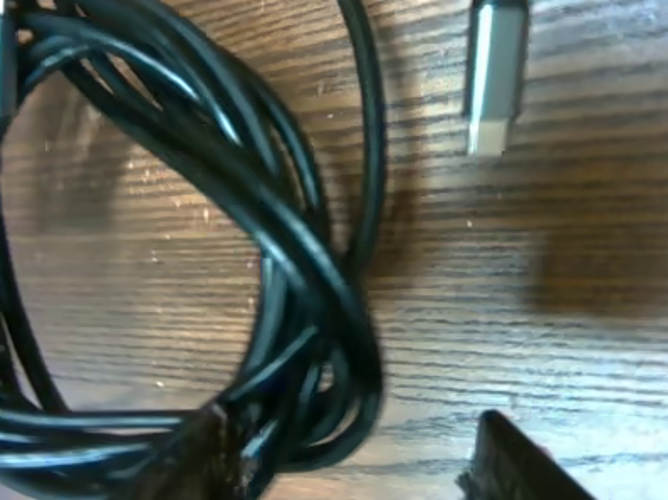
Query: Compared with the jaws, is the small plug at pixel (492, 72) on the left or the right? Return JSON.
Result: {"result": "right"}
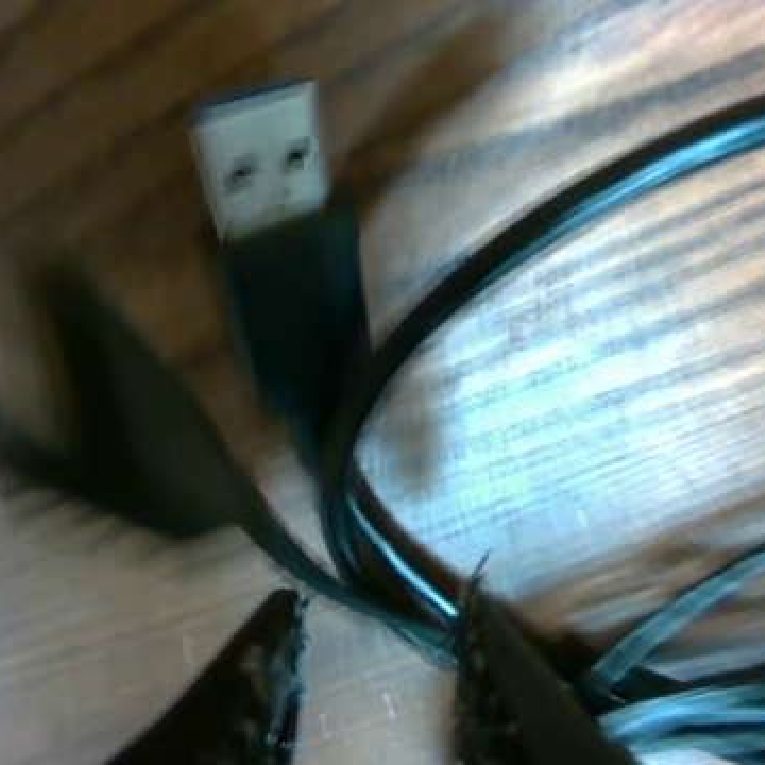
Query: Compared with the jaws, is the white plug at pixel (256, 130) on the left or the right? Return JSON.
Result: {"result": "left"}
